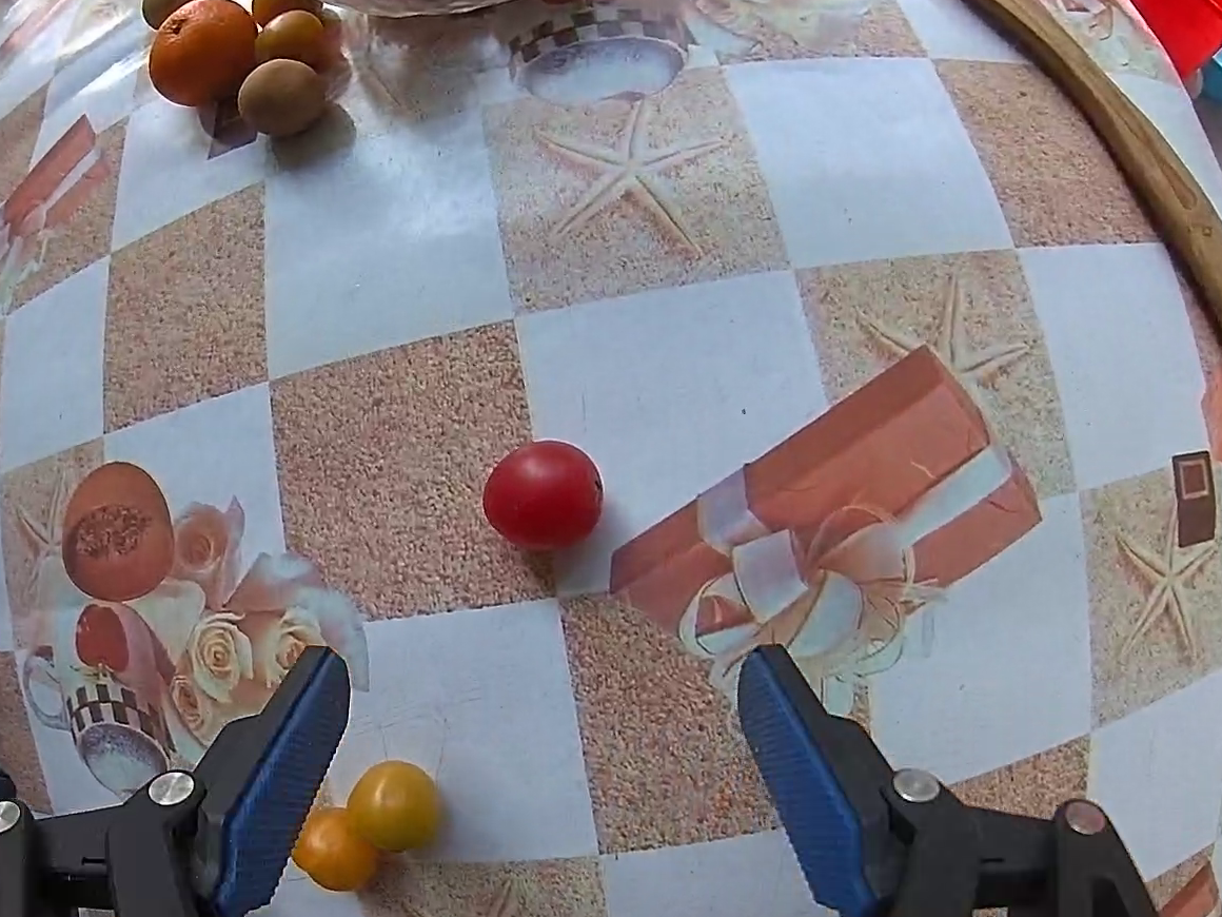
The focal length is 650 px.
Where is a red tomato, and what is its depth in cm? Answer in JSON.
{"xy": [543, 495], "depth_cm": 12.4}
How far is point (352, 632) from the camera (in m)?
0.148
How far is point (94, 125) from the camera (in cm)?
18.2
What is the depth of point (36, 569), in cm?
17.0
